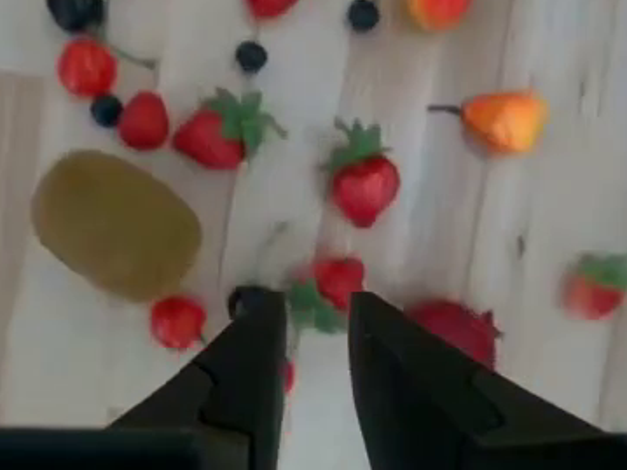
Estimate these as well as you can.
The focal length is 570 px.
Estimate the camera's range to the point at column 39, row 215. Roughly is fine.
Answer: Roughly 8 inches.
Estimate the camera's range to the point at column 20, row 79. Roughly is fine.
Answer: Roughly 10 inches.
Estimate the camera's range to the strawberry at column 337, row 278. Roughly is fine.
Answer: Roughly 10 inches.
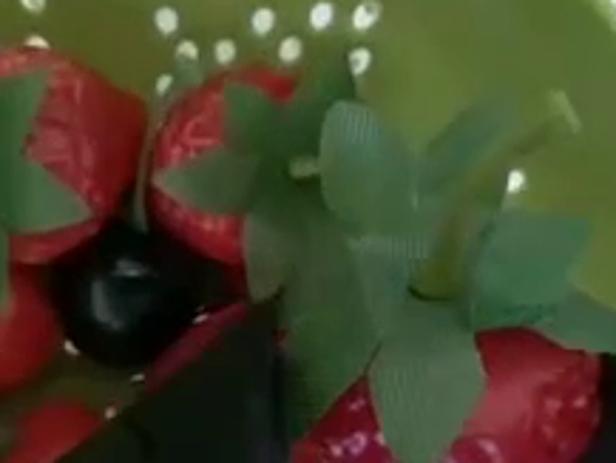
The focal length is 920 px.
Estimate the camera's range to the strawberry at column 430, row 393. Roughly is fine.
Answer: Roughly 3 inches.
Estimate the camera's range to the point at column 452, row 15. Roughly is fine.
Answer: Roughly 5 inches.
Estimate the camera's range to the point at column 211, row 296. Roughly is fine.
Answer: Roughly 6 inches.
